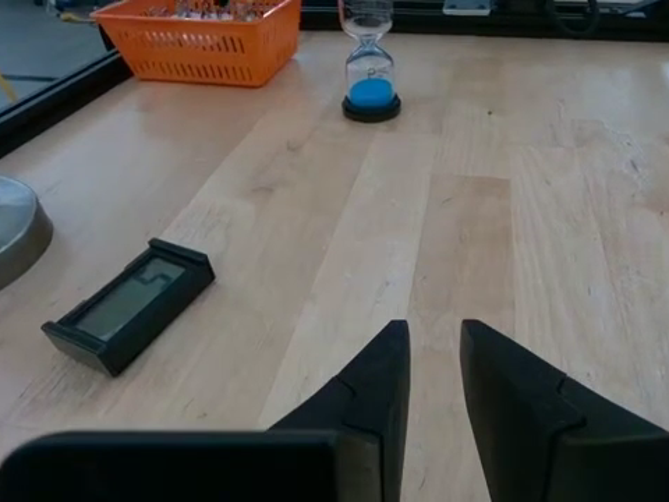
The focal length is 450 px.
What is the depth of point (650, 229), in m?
0.241
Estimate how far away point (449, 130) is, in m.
0.328
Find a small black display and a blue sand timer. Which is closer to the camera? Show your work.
Small black display: pixel (128, 306), depth ≈ 18.9 cm
Blue sand timer: pixel (368, 69), depth ≈ 33.4 cm
Comparison: 18.9 < 33.4
Closer to the camera: small black display
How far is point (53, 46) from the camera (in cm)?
285.1
